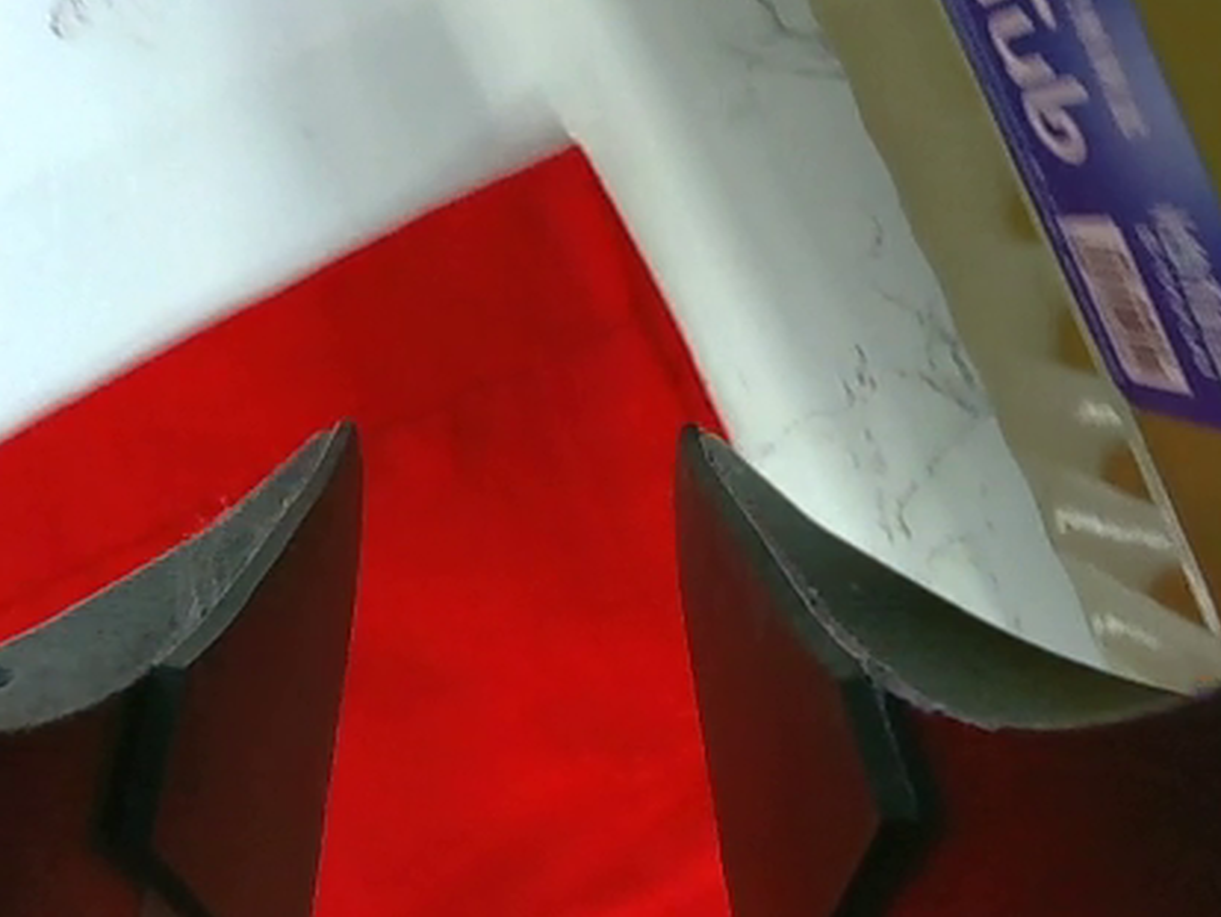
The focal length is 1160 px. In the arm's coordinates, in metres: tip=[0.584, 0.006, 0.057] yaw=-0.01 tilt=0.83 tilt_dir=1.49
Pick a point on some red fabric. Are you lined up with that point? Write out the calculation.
Red fabric: at (517, 841)
Where the gripper would land, going straight down: (499, 421)
Gap right in the picture ≈ 0.003 m
Gap up in the picture ≈ -0.071 m
Picture right, in the arm's axes = (cos(yaw), sin(yaw)) = (cos(-0.01), sin(-0.01)) = (1.000, -0.010)
Picture up, in the arm's axes = (-sin(yaw), cos(yaw)) = (0.010, 1.000)
Move = gap right × picture right + gap up × picture up = 0.003 × (1.000, -0.010) + (-0.071) × (0.010, 1.000) = (0.002, -0.071) m
Goal = tip + move = (0.584, 0.006) + (0.002, -0.071) = (0.586, -0.065) m
Length of the move = √(0.002² + (-0.071)²) = 0.071 m
Lined up (within 0.02 m)? 0.071 ≥ 0.02, so no
